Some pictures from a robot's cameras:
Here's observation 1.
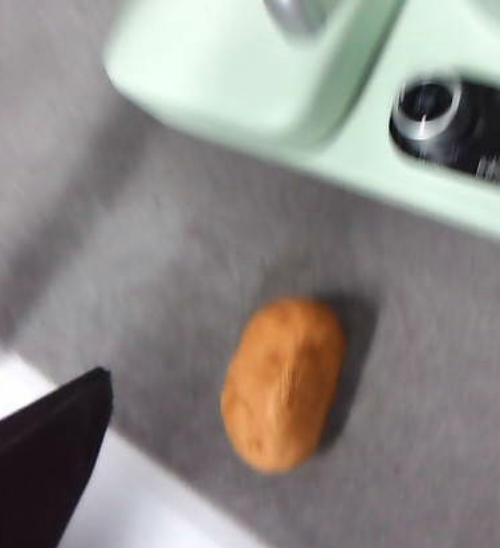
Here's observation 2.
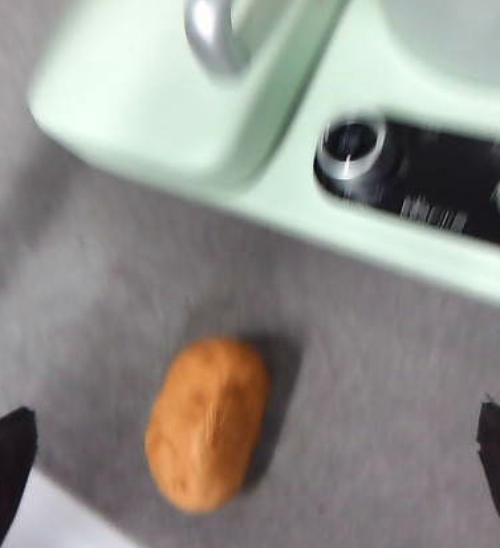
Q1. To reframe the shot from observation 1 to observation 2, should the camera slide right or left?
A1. Right

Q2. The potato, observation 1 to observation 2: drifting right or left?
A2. Left

